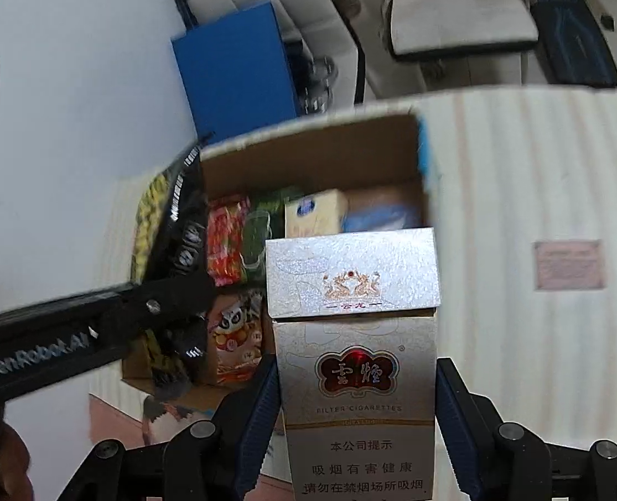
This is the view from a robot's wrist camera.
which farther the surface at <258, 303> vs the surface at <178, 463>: the surface at <258, 303>
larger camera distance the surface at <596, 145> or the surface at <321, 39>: the surface at <321, 39>
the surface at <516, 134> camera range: 305 mm
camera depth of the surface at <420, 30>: 769 mm
